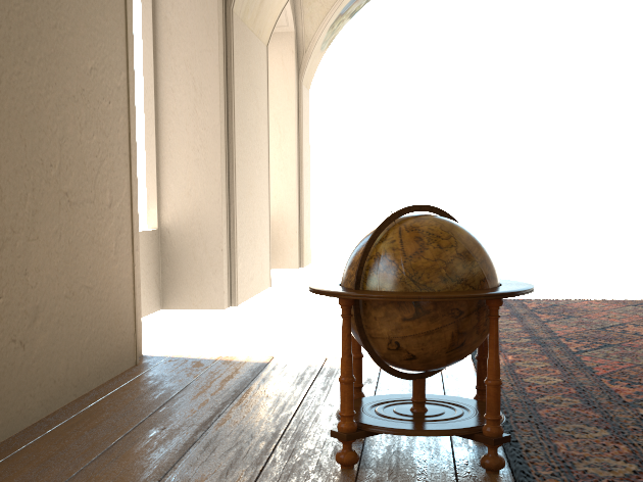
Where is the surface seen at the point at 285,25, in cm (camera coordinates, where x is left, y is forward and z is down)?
(81, 2008, -471)

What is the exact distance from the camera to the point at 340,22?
21381 millimetres

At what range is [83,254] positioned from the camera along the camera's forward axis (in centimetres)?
695

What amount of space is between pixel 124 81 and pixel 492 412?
476 cm

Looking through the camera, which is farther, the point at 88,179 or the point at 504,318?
the point at 504,318

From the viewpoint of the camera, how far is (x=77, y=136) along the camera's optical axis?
6.88m

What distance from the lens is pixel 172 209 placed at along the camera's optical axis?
12.6 metres

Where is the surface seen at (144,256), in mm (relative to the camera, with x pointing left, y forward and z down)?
(2349, 11885, 207)

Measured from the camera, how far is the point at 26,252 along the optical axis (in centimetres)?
591

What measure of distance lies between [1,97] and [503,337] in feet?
19.6

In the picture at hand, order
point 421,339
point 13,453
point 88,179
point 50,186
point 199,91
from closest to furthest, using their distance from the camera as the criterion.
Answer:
point 421,339 → point 13,453 → point 50,186 → point 88,179 → point 199,91

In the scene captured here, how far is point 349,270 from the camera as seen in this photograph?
5.14 metres

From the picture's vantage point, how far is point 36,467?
4.94m

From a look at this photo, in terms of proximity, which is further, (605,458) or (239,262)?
(239,262)

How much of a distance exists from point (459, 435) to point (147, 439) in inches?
76.3

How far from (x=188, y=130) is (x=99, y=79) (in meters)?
5.12

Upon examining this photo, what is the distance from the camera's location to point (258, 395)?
6.86 m

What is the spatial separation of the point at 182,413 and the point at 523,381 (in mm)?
2768

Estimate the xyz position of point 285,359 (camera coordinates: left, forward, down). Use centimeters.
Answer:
(34, 845, 112)

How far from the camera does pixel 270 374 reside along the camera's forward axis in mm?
7735

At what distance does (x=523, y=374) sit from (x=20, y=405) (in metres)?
4.05

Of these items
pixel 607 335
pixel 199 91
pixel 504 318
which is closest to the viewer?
pixel 607 335

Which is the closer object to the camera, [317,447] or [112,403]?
[317,447]
